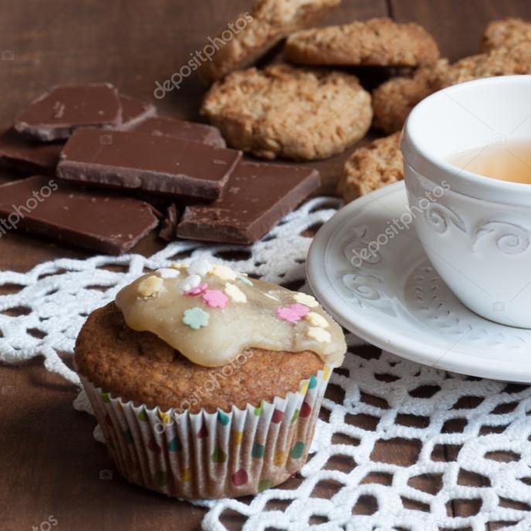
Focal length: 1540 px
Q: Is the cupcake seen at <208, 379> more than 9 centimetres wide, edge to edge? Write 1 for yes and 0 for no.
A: 0
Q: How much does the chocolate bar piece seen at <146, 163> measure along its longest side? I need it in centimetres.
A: It's 6.4 centimetres long.
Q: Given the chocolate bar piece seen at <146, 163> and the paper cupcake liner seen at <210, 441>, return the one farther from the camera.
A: It would be the chocolate bar piece.
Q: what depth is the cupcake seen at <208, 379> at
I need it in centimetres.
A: Close to 41.9 centimetres.
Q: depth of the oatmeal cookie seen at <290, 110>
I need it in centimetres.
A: The oatmeal cookie seen at <290, 110> sits about 61.5 centimetres away.
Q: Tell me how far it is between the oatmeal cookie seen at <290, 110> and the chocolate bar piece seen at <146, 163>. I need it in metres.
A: Best guess: 0.070 metres.
